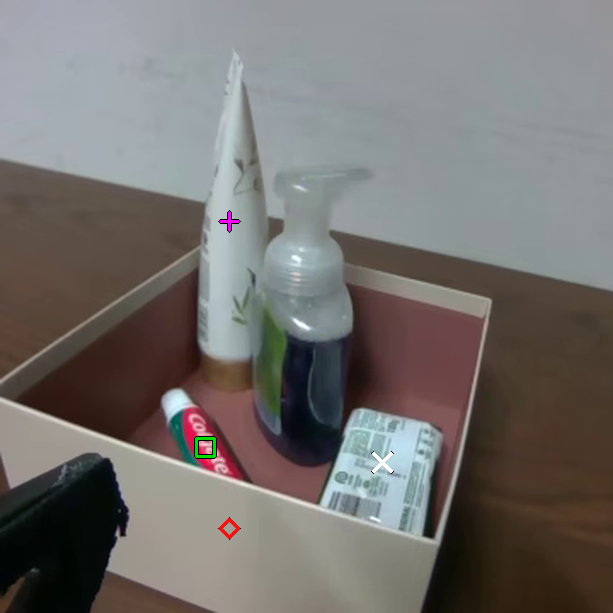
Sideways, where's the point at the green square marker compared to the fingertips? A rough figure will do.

Left by 9 cm.

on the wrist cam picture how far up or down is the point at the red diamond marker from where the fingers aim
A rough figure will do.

Down by 8 cm.

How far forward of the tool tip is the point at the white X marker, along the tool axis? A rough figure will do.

16 cm.

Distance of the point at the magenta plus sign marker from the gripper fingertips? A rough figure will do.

23 cm.

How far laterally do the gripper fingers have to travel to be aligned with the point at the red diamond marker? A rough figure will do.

Left by 5 cm.

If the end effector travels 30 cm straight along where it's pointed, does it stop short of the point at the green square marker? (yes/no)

No.

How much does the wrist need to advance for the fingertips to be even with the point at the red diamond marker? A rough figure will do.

7 cm.

